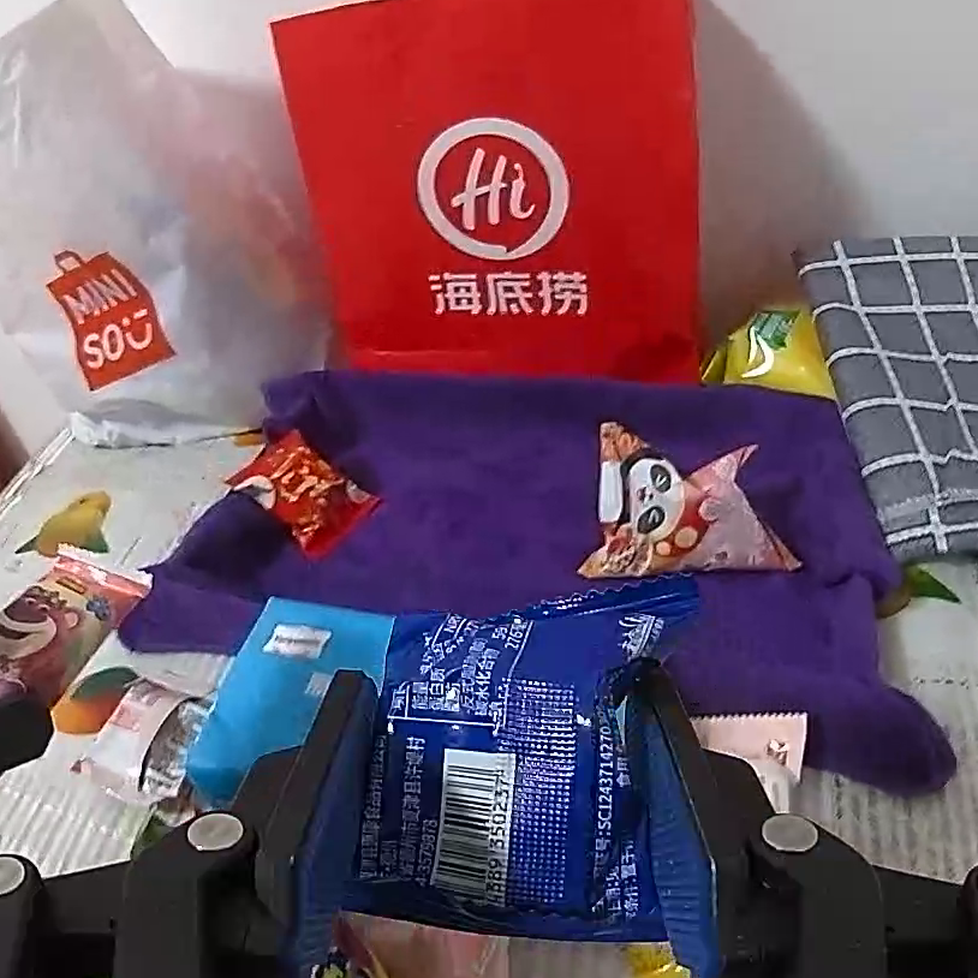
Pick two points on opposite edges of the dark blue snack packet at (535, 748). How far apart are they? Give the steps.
Physical size ~ 3.8 cm
Edges: (378, 733), (636, 759)
Size in pixels = sqrt((636 - 378)**2 + (759 - 733)**2) = 259 px
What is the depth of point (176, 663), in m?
0.35
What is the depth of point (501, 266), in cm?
41.2
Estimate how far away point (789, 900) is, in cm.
6.6
